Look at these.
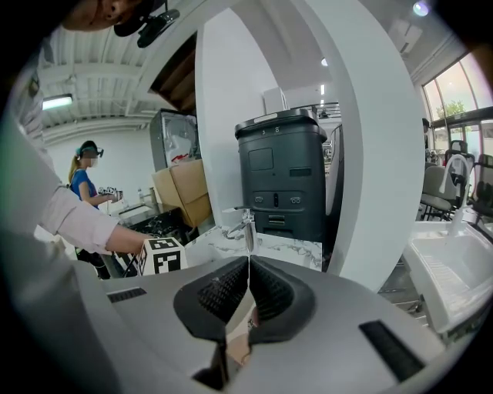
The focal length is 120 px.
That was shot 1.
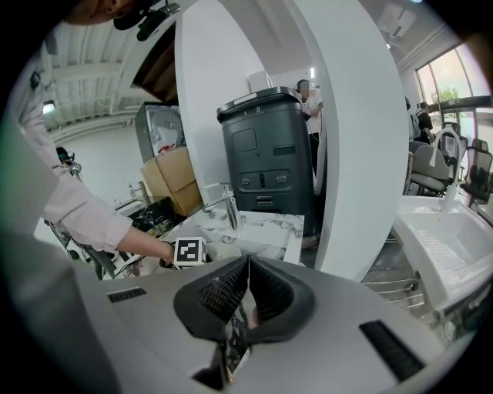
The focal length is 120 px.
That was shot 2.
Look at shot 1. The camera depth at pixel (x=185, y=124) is 1396 mm.
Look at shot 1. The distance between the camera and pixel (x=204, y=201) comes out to 894 mm.
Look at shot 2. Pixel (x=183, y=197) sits 812 mm from the camera.
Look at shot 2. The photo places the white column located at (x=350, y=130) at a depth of 207 mm.
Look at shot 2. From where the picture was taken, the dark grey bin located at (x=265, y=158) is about 649 mm away.
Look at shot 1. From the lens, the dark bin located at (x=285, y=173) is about 639 mm away.
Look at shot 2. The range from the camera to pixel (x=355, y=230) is 286 mm.
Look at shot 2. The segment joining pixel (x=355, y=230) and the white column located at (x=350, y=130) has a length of 290 mm.
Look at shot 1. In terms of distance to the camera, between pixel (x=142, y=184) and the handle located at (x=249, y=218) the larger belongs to pixel (x=142, y=184).
